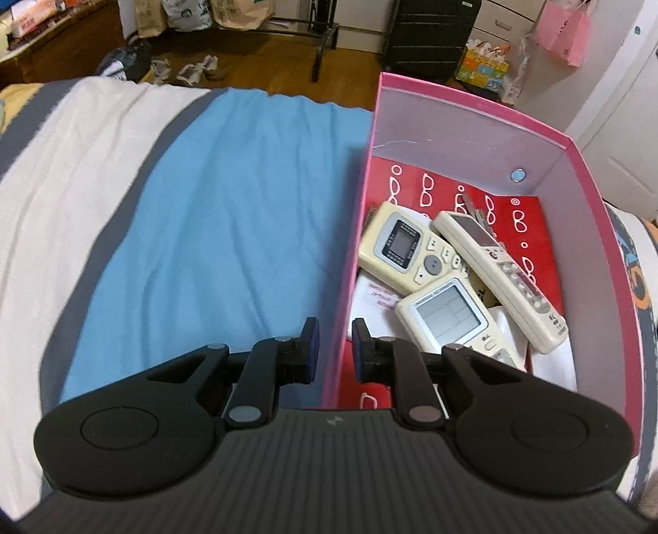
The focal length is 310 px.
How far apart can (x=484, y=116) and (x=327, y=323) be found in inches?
8.96

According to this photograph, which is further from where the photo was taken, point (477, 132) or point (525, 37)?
point (525, 37)

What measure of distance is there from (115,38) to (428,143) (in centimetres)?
107.5

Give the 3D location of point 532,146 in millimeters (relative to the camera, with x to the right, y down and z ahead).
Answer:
(200, -109, 248)

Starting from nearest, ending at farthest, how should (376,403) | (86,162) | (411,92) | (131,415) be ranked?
(131,415)
(376,403)
(411,92)
(86,162)

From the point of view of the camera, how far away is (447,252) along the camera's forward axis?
0.224 metres

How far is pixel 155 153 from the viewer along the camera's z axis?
0.932 feet

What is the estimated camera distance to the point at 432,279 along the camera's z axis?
0.208 metres

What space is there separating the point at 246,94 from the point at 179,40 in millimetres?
1436

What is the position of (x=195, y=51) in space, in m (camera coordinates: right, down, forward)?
(-0.682, -1.008, 1.161)

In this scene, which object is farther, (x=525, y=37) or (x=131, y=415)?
(x=525, y=37)

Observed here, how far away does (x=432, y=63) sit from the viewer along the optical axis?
1178 millimetres

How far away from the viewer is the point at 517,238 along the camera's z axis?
0.262 meters

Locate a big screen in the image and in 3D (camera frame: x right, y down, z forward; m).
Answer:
(448,312), at (0.074, 0.036, 0.185)

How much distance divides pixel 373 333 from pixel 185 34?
182.3cm

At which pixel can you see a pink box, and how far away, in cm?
(592, 230), 19.4 cm

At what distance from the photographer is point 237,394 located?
6.7cm

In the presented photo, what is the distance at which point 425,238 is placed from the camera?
225 mm

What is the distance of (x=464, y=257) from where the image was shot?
0.222 metres
